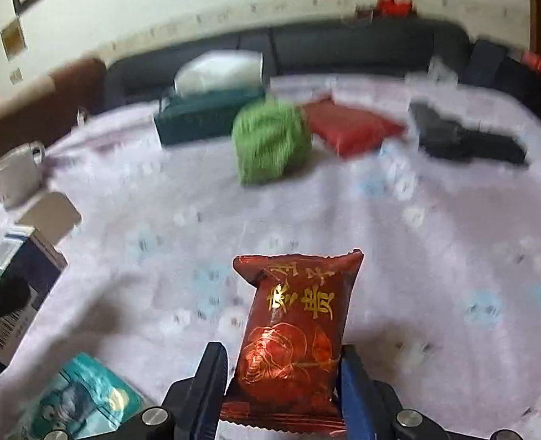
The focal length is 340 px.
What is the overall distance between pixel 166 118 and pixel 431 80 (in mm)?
1044

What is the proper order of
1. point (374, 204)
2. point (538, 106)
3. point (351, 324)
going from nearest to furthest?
point (351, 324) < point (374, 204) < point (538, 106)

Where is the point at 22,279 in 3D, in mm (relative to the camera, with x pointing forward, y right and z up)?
(145, -133, -27)

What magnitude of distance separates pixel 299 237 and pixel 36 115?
171.2 centimetres

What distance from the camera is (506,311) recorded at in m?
0.146

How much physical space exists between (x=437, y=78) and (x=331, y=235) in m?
1.119

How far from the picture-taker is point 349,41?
1192 millimetres

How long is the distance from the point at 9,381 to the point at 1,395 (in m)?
0.012

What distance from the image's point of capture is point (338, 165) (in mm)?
303

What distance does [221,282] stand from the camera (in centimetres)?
20.1

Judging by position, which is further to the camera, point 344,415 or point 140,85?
point 140,85

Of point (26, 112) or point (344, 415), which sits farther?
point (26, 112)

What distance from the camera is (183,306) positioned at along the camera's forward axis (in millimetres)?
190

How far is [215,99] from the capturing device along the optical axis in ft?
1.250

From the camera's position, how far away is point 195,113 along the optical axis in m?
0.387

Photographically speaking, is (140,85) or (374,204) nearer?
(374,204)

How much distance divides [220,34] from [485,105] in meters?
1.334

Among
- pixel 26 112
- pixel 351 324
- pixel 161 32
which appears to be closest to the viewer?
pixel 351 324

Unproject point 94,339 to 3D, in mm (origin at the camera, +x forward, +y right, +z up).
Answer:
(176, -107, -68)

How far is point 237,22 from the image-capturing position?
4.814 ft

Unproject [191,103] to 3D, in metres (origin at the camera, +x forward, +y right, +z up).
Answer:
(0.389, -0.095, 0.143)

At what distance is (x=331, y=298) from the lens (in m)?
0.113

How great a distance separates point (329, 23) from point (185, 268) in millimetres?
1359
